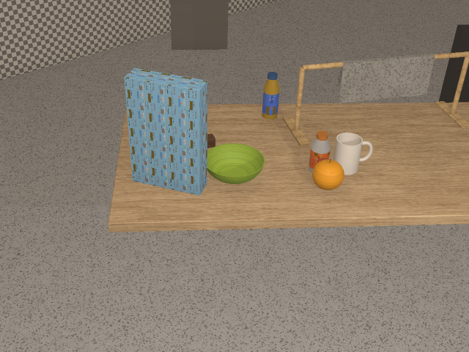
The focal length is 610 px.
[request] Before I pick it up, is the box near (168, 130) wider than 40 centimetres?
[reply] no
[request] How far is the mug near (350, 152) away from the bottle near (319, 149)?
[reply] 8 centimetres or so.
